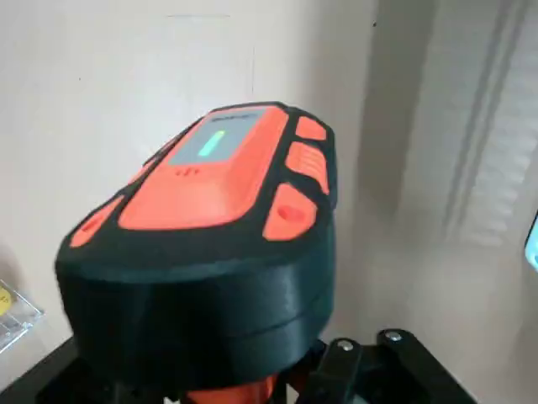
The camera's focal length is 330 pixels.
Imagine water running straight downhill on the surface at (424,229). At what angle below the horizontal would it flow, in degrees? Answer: 0
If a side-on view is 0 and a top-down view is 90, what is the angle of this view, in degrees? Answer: 65
